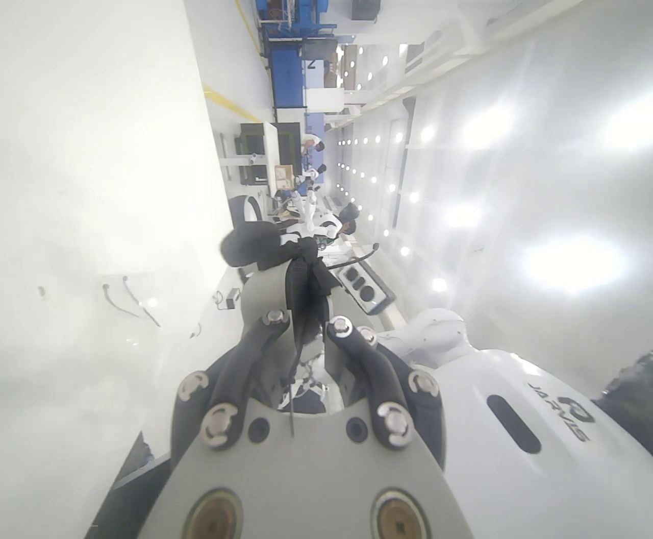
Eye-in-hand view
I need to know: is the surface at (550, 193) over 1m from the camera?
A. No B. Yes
B.
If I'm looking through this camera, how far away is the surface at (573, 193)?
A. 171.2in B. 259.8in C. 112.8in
C.
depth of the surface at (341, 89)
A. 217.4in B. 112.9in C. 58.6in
A.
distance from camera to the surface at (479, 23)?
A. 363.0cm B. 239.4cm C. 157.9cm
A.
